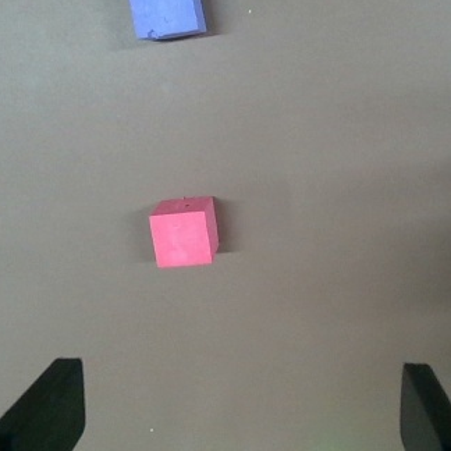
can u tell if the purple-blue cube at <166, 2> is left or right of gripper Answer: Left.
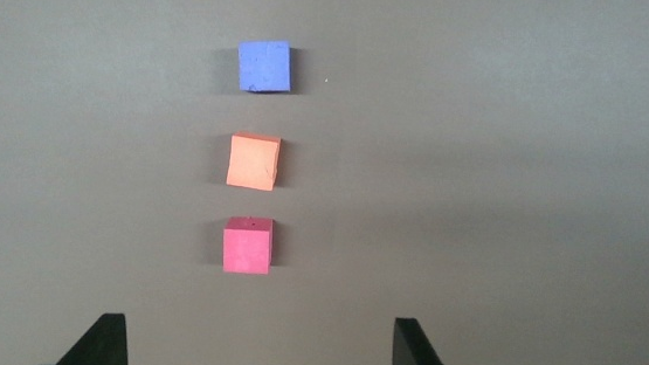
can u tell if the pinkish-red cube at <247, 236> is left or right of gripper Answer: Left.
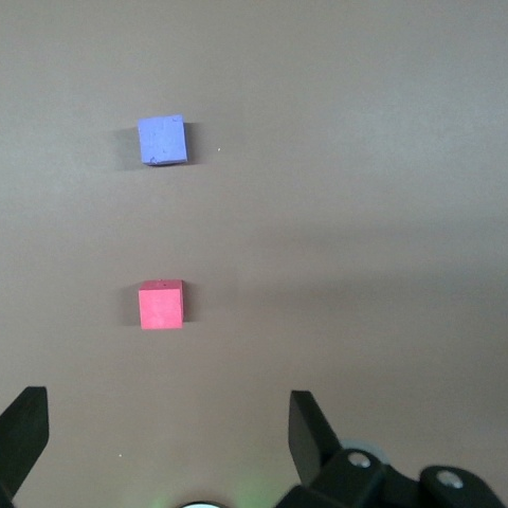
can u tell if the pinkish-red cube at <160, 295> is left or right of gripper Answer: Left.
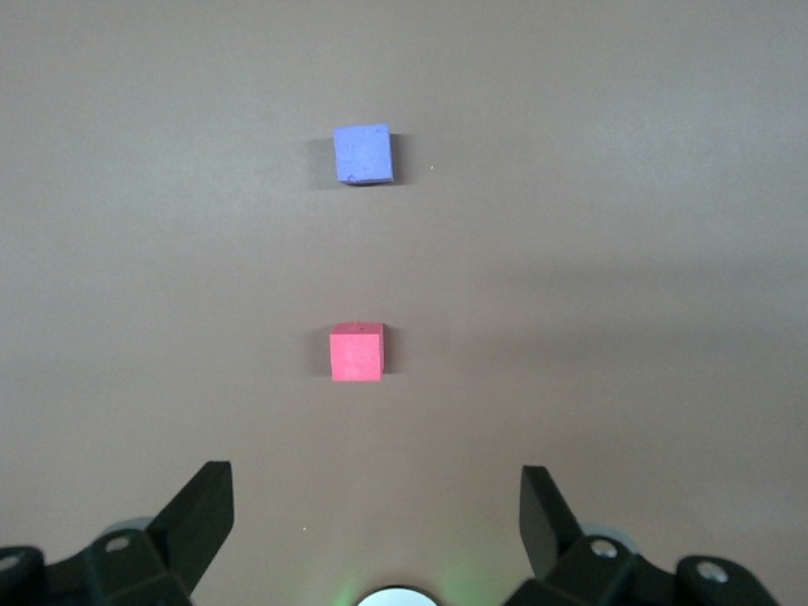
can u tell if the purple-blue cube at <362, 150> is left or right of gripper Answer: Left.
